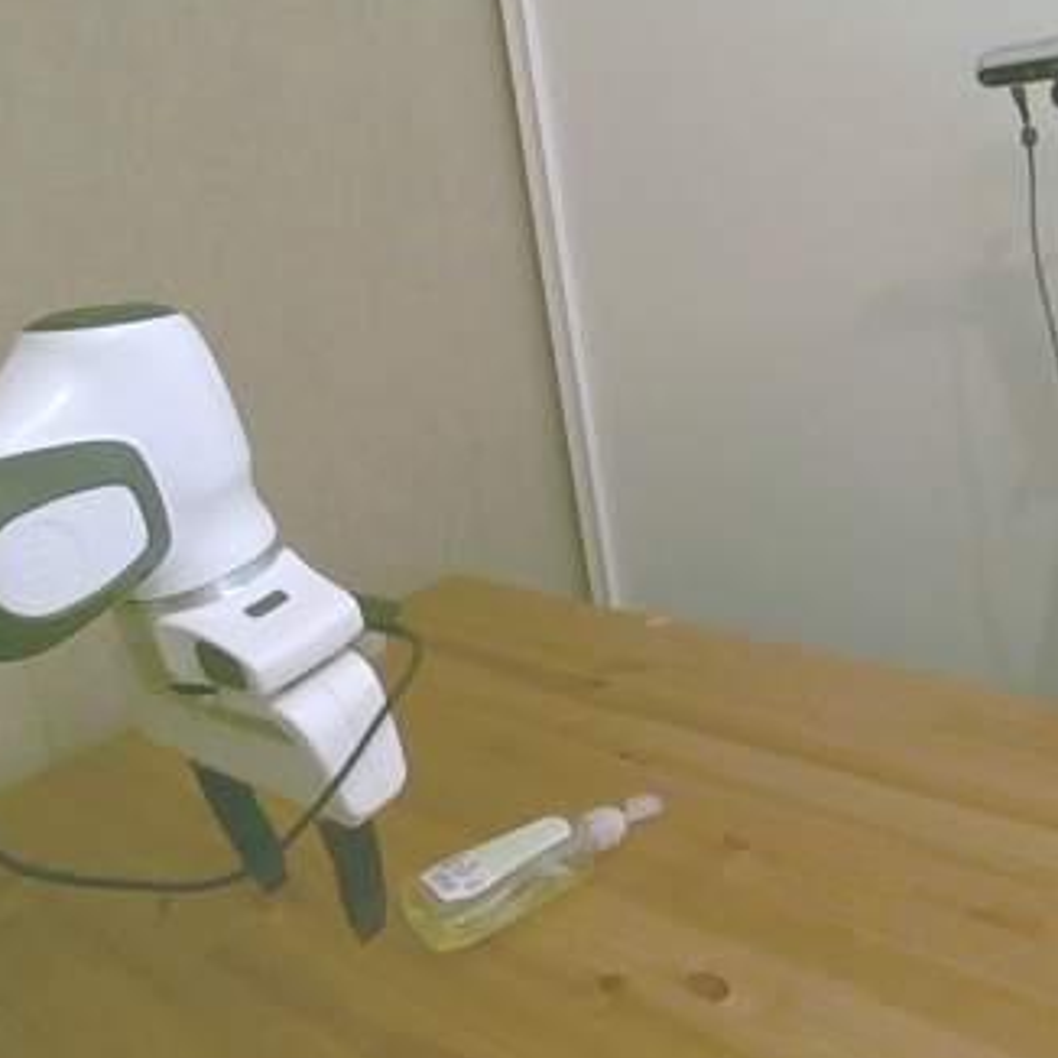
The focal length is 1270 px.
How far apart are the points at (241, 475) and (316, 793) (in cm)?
15.8
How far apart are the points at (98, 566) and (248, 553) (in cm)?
8.4
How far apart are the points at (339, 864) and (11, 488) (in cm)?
26.0
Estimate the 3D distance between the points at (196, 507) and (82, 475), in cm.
6.7
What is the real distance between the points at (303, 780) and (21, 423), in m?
0.21
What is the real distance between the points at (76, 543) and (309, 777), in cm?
16.4
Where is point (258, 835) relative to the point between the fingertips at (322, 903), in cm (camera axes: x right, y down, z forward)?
-4.0, -3.4, 1.2
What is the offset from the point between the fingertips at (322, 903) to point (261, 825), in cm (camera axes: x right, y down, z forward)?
-3.9, -3.9, 1.3
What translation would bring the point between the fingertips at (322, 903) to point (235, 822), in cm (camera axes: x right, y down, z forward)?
-5.0, -4.5, 0.2
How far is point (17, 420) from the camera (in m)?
0.54
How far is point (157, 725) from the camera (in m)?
0.71
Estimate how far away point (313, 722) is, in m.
0.59
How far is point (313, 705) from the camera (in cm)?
58.9
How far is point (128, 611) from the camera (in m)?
0.61
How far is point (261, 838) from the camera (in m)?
0.73
